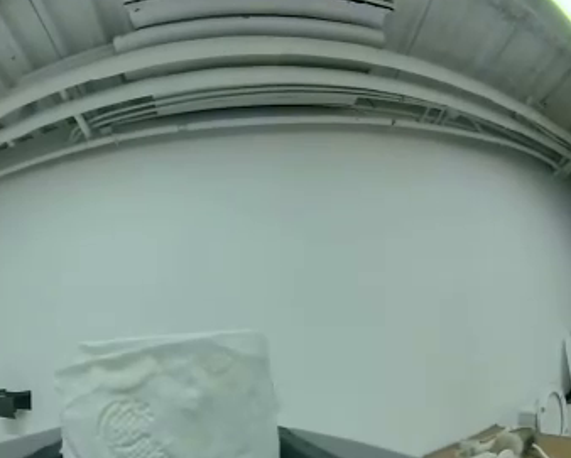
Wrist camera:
How far away does the spot at pixel [315, 247] sit from the point where this was shot? Answer in a sentence.
The picture puts the spot at pixel [315, 247] at a depth of 4.1 feet.
Estimate how far from the lens the spot at pixel [379, 242] is. Answer in a sentence.
The spot at pixel [379, 242] is at a depth of 4.5 feet.
I need to know which is nearer the camera, the spot at pixel [49, 364] or the spot at pixel [196, 154]. Answer in a sentence.
Of the spot at pixel [49, 364] and the spot at pixel [196, 154], the one in front from the camera's view is the spot at pixel [49, 364].
the depth at the spot at pixel [239, 210]? Answer in a sentence.
The camera depth at the spot at pixel [239, 210] is 4.2 feet.
Estimate how far the spot at pixel [49, 364] lies from the spot at pixel [315, 247] in the physical scene. Answer in a sentence.
A string stretched from the spot at pixel [315, 247] to the spot at pixel [49, 364] would measure 4.5 feet.
Please give distance of the spot at pixel [0, 305] from the spot at pixel [196, 154]. Answer in a sentence.
The straight-line distance between the spot at pixel [0, 305] and the spot at pixel [196, 154] is 4.5 feet.
What's the distance from my viewpoint to the spot at pixel [315, 396]? Answer in a sentence.
Relative to the camera, the spot at pixel [315, 396] sits at a depth of 3.1 feet.
